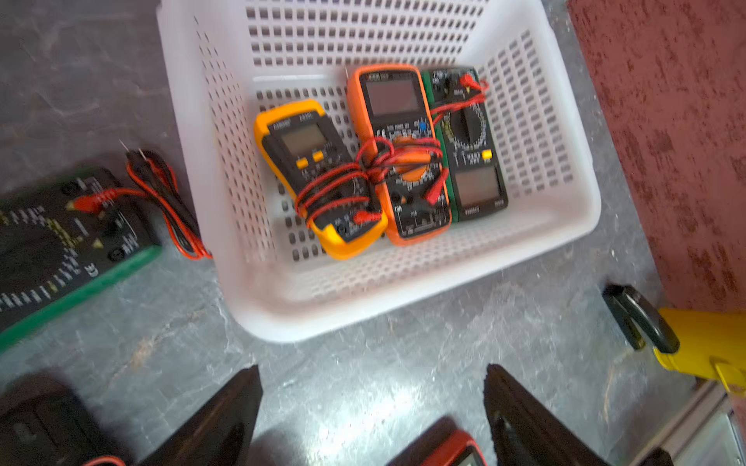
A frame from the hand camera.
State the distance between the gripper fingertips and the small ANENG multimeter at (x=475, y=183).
roughly 266 millimetres
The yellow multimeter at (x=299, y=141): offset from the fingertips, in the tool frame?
left by 64 millimetres, up by 49 millimetres and forward by 183 millimetres
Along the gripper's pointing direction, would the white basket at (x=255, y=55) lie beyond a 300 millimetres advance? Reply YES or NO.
NO
